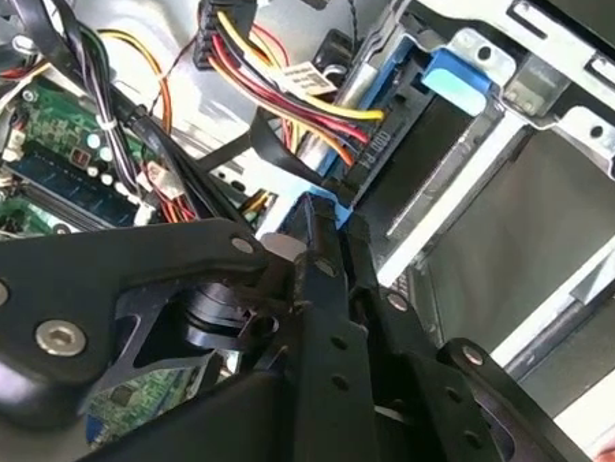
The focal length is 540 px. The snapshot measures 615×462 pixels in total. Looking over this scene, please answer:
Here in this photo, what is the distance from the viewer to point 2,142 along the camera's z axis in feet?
1.057

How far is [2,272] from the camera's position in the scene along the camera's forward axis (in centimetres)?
7.3

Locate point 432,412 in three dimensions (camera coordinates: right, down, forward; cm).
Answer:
(2.0, 2.9, 8.5)

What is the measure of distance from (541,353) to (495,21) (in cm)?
9.1

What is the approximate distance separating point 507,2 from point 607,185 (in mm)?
94

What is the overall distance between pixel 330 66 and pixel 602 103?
0.458 feet

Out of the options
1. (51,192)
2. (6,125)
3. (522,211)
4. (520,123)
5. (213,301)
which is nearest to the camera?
(213,301)

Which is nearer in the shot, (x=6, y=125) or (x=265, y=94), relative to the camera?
(x=265, y=94)

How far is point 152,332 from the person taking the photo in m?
0.101

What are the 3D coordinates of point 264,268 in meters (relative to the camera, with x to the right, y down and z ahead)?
(-0.009, 0.008, 0.113)

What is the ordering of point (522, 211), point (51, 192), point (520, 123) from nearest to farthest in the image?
point (520, 123) < point (522, 211) < point (51, 192)

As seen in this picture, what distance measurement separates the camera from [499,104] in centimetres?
14.5

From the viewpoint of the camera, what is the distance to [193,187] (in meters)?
0.255

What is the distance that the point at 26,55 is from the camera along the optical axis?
0.902ft

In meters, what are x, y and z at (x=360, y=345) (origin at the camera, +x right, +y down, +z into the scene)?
(0.009, 0.020, 0.092)

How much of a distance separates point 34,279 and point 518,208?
22.3 cm

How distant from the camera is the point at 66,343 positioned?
69mm

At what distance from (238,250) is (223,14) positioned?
0.081 metres

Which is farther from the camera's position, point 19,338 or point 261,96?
point 261,96

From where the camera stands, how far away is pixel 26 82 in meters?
0.286

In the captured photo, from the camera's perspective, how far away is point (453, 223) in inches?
12.58

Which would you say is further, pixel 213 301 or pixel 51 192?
pixel 51 192
